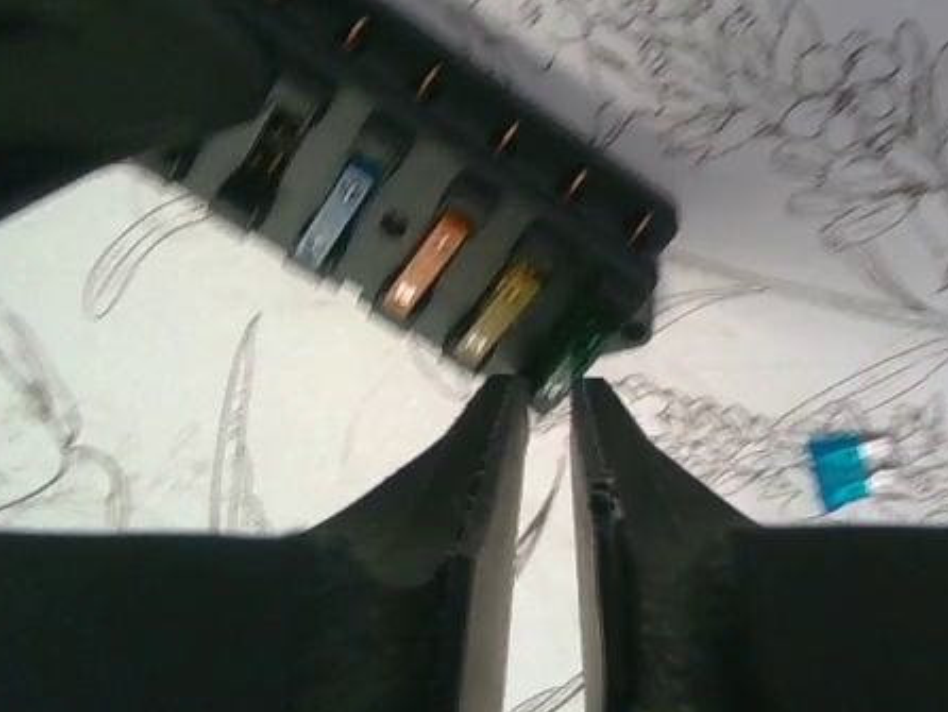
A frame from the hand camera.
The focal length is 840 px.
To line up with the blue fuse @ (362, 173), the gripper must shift left.
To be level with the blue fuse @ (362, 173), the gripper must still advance 0.03 m.
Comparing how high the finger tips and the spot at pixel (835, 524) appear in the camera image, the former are higher.
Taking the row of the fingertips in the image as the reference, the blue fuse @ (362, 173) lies above it.
